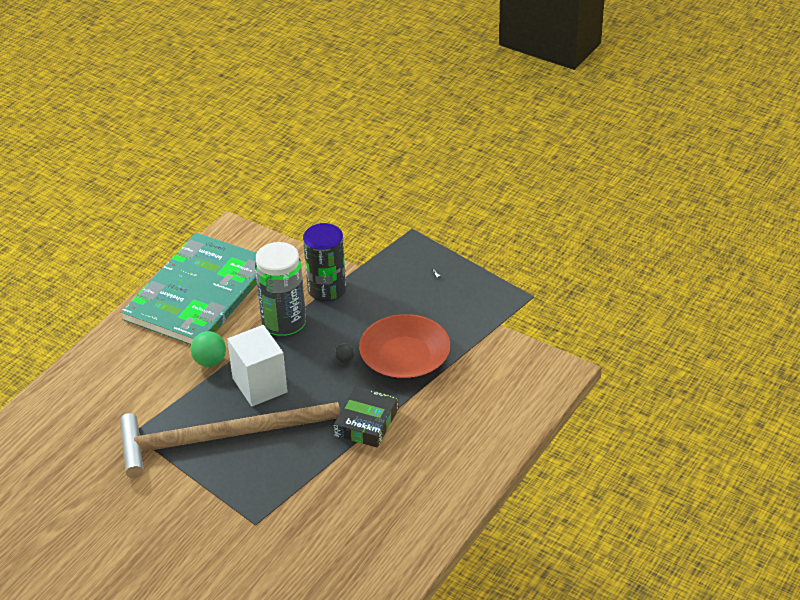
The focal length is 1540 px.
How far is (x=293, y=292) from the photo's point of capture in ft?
8.11

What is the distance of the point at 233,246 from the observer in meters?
2.68

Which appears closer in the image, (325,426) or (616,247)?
(325,426)

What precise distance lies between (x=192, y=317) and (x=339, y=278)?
251 mm

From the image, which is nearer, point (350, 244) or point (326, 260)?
point (326, 260)

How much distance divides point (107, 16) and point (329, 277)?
7.167 feet

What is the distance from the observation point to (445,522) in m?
2.24

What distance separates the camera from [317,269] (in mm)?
2543

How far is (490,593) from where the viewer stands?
2.92m

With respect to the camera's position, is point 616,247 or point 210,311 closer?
point 210,311

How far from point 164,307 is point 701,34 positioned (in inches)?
89.35

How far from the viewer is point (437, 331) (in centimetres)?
250.4

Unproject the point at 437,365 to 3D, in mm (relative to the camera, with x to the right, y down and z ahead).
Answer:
(59, 103, 2440)

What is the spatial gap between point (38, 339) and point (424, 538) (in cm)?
152.9

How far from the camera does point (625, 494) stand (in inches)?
121.71

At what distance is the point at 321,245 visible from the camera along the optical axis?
2.51 meters

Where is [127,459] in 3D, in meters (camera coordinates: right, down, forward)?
(-0.407, 0.238, 2.308)
